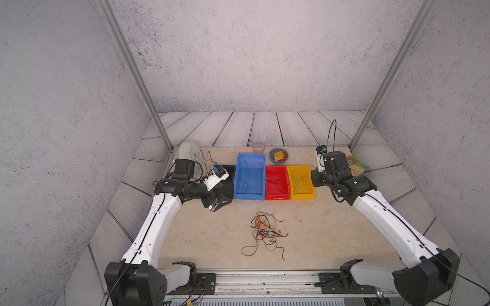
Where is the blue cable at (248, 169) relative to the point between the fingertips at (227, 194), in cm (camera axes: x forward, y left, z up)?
35.6, -7.8, 7.9
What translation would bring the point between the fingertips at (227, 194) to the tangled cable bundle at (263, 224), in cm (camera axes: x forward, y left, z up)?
12.9, -15.1, -16.1
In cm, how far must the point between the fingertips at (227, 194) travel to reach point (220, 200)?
9.8
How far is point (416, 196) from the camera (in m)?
0.796
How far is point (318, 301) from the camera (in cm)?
70.9
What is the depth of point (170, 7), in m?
0.731
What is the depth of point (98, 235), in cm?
68.4
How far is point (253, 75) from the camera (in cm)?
92.6
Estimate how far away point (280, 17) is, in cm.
75.7
